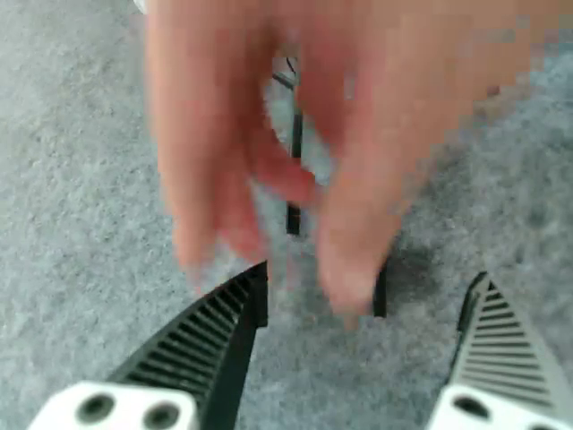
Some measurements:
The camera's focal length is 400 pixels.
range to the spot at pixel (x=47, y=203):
19.0 cm
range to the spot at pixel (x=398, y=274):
13.2 cm
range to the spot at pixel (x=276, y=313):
14.1 cm
